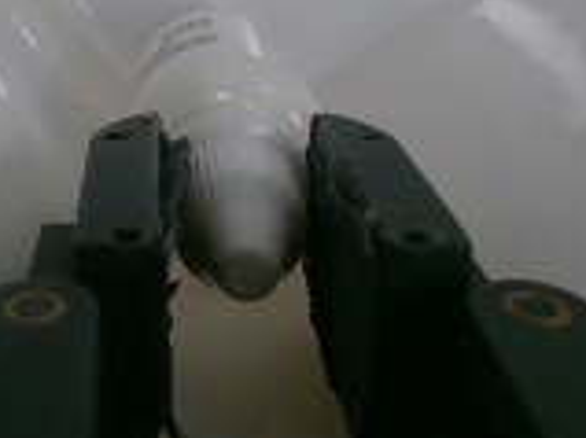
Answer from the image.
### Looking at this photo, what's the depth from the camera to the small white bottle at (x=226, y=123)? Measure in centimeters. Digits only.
10.7

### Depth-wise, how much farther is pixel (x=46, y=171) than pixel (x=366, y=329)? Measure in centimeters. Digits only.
10.7

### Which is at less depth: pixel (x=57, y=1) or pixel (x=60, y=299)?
pixel (x=60, y=299)

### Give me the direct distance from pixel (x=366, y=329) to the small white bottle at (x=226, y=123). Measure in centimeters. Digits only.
3.7

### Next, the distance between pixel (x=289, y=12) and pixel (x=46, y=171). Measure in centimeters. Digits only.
7.0

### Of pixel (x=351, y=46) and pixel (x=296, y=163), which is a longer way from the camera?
pixel (x=351, y=46)

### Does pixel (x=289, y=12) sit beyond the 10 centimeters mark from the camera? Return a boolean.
True

